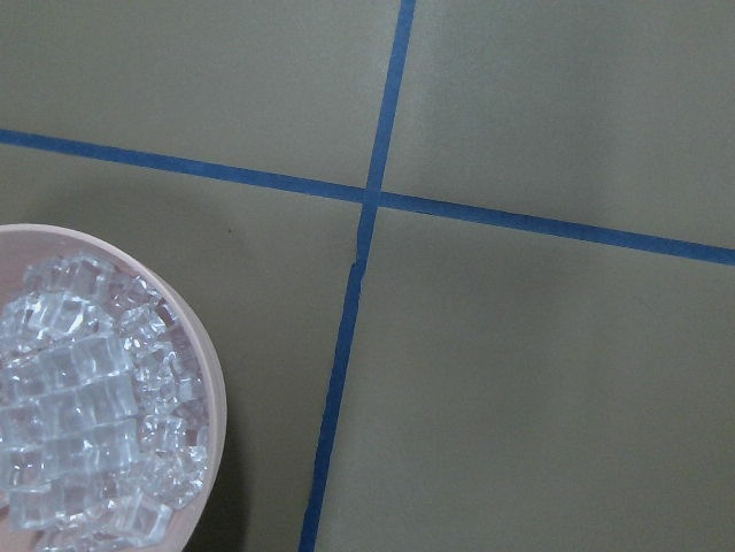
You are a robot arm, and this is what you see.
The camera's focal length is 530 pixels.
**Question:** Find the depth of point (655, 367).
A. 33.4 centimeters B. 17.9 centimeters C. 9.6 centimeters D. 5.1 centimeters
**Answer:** A

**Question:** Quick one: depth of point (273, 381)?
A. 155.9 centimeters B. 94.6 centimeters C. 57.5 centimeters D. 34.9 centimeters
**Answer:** D

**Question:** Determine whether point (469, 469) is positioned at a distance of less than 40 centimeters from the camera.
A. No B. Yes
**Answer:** B

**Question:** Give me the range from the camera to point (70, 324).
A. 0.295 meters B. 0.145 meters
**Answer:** A

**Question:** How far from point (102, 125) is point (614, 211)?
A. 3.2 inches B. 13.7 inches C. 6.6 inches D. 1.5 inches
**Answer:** B

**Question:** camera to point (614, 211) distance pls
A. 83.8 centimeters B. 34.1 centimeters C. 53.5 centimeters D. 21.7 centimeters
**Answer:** B

